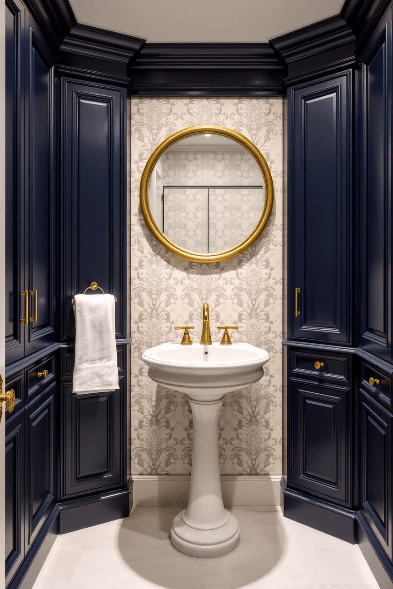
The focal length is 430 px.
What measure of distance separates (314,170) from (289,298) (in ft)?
2.16

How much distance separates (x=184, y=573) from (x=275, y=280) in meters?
1.45

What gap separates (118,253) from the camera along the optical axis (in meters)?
2.23

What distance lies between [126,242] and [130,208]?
0.70ft

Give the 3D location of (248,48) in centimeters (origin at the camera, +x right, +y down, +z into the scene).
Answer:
(27, -129, 224)

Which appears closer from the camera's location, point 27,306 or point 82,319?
point 27,306

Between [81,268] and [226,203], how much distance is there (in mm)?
848

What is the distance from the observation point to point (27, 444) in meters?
1.71

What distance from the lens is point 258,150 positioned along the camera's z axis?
7.61ft

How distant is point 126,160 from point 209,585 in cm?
200

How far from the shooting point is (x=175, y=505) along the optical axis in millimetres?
2376

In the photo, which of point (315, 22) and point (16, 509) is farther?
point (315, 22)

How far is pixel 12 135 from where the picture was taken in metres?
1.56

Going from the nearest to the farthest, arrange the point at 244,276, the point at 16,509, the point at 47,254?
the point at 16,509, the point at 47,254, the point at 244,276

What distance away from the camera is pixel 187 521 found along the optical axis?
2.01 metres

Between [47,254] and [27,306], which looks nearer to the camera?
[27,306]

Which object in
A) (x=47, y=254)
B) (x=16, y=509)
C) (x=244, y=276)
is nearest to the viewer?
(x=16, y=509)

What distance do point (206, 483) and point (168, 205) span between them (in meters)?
1.43

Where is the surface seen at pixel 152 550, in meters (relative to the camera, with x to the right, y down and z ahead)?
(-0.20, 1.17, 1.96)

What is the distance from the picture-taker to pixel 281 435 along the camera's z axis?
2.38m

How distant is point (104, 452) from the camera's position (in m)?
2.20

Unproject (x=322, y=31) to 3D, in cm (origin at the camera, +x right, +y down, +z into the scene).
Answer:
(60, -126, 204)

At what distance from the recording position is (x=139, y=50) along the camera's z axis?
2.22 meters
